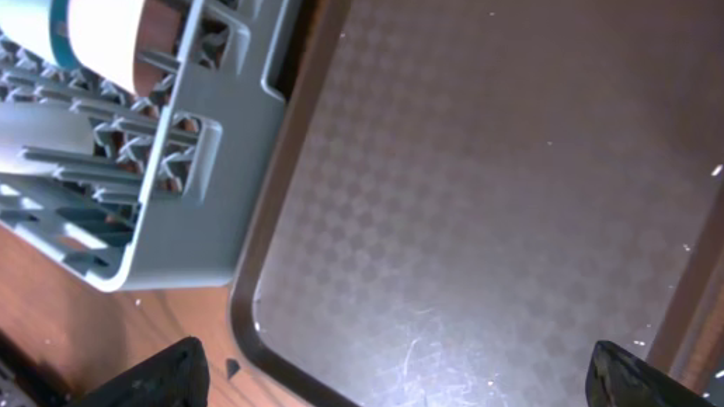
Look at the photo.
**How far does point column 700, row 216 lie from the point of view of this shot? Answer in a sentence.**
The estimated depth of point column 700, row 216 from the camera is 237 mm.

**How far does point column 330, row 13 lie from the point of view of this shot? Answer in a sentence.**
The estimated depth of point column 330, row 13 from the camera is 357 mm.

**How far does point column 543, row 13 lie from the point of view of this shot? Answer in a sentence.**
The estimated depth of point column 543, row 13 from the camera is 284 mm.

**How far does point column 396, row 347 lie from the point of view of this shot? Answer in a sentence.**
The estimated depth of point column 396, row 347 from the camera is 318 mm.

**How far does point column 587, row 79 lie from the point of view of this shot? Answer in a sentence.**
The estimated depth of point column 587, row 79 from the camera is 269 mm.

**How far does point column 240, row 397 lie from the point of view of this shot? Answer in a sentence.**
The estimated depth of point column 240, row 397 from the camera is 385 mm.

